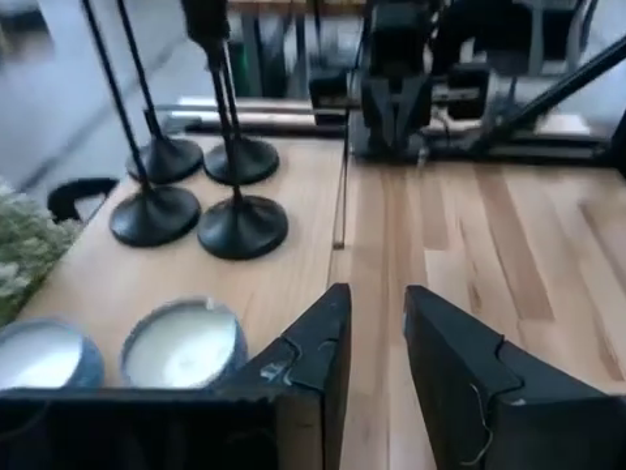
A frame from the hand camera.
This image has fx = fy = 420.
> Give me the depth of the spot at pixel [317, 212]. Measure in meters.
Maybe 0.347 m.
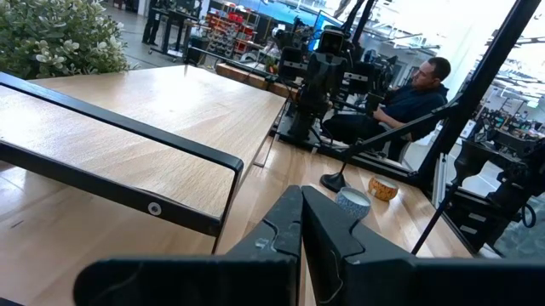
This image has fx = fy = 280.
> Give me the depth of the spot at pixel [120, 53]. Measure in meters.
Maybe 0.382 m.
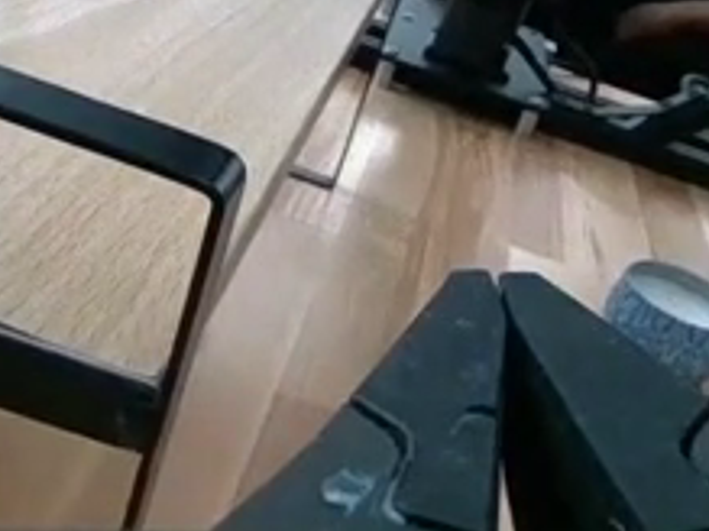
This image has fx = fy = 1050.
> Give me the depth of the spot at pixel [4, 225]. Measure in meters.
Maybe 0.186 m.
